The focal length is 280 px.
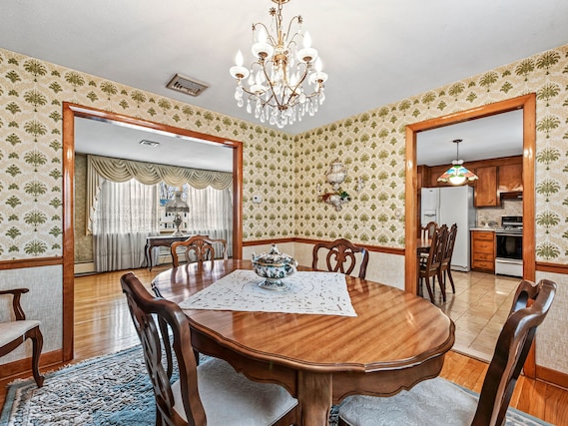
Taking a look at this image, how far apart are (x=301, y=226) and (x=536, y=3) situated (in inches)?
119

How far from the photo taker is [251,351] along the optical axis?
905 millimetres

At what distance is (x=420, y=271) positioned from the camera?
3.58m

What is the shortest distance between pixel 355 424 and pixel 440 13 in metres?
2.10

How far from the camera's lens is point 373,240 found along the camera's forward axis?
10.0 feet

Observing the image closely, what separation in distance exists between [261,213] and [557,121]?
2.89 metres

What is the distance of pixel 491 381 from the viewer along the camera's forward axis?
0.73 m

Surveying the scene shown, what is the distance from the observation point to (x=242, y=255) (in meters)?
3.42

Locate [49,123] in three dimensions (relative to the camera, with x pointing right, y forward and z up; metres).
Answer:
(-1.85, 2.28, 0.71)

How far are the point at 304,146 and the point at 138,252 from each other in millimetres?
4287

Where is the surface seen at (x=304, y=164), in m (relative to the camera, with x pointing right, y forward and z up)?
(0.29, 3.89, 0.68)

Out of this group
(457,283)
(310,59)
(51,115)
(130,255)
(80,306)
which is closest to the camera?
(310,59)

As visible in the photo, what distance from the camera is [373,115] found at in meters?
3.06

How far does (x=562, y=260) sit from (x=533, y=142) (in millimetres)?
878

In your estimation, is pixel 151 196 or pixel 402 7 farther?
pixel 151 196

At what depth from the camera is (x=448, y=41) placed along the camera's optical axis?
1849 millimetres

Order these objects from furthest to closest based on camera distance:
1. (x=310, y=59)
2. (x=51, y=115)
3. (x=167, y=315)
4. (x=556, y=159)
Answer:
(x=51, y=115), (x=556, y=159), (x=310, y=59), (x=167, y=315)

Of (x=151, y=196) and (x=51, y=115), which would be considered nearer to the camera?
(x=51, y=115)

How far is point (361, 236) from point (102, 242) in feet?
16.3

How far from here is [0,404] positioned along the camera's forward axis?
5.86ft

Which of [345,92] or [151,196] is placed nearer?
[345,92]

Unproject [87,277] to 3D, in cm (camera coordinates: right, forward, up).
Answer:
(-353, 515, -117)

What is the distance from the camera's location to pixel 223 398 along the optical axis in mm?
1090
